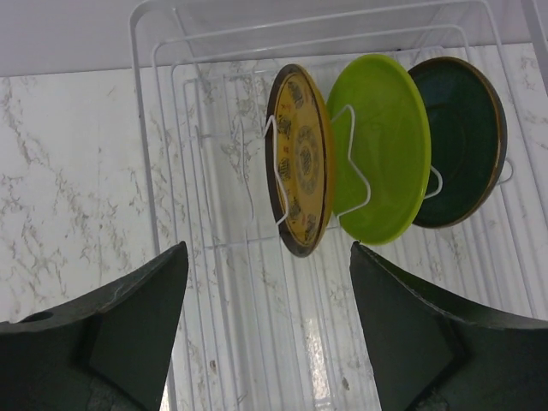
Query: If the image centre were the origin and the x-axis pointed left, would the teal plate at pixel [467, 120]'s x value be negative or positive?
Result: negative
Query: Panning which way, right or left, would carry the teal plate at pixel [467, 120] out of view before it ever reaches the centre?
Result: left
